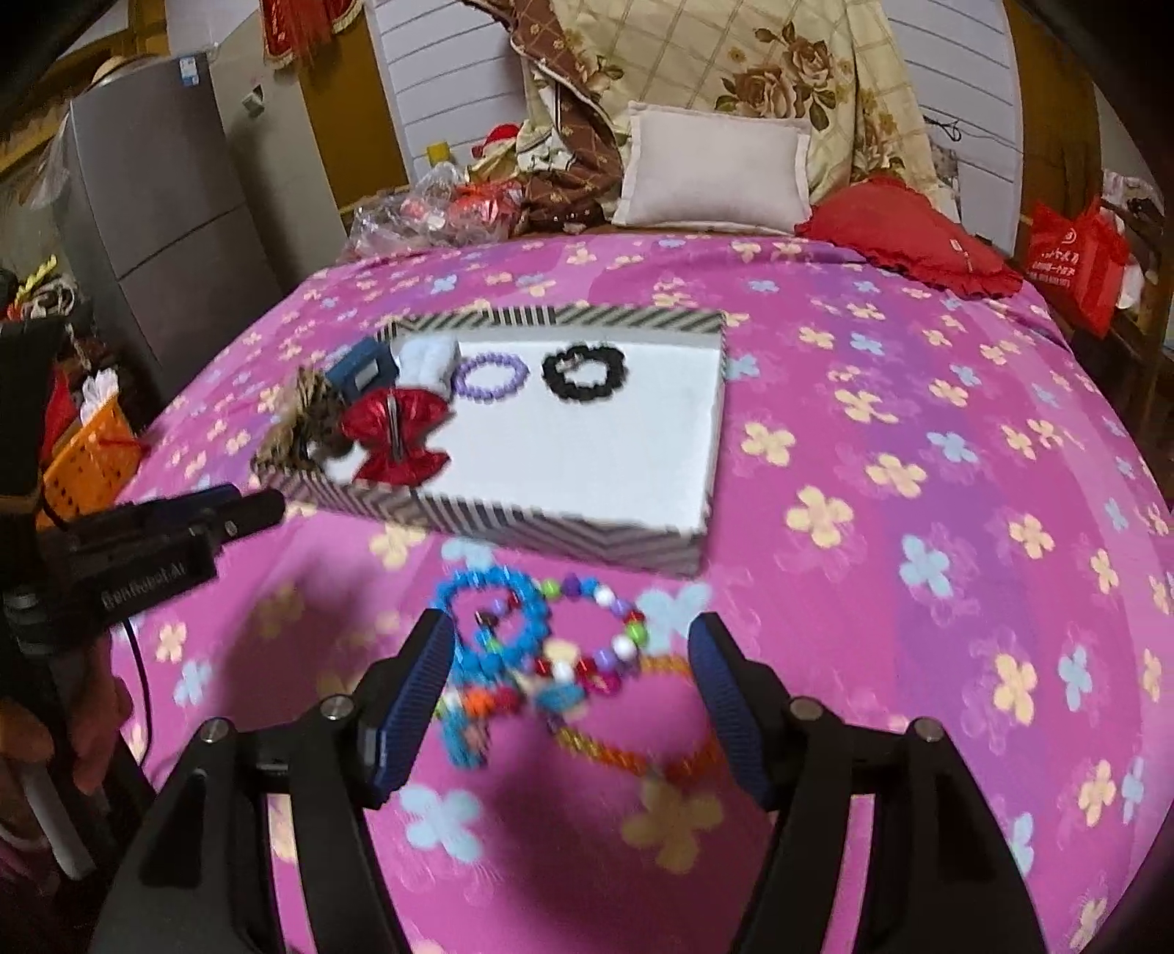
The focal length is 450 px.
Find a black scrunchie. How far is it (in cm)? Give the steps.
Location: (560, 362)
Endpoints: (544, 380), (625, 363)
Apparent size = sqrt((625 - 544)**2 + (380 - 363)**2) = 83 px
True size ~ 6.2 cm
Depth = focal length * true size / apparent size = 450 * 6.2 / 83 = 33.6 cm
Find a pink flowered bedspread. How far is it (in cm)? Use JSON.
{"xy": [943, 528], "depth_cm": 19.6}
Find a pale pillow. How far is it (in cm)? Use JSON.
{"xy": [698, 170], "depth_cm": 69.9}
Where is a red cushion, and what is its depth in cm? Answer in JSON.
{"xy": [890, 223], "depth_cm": 47.3}
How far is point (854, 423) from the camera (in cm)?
26.6
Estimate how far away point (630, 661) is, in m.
0.179
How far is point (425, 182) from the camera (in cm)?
87.4
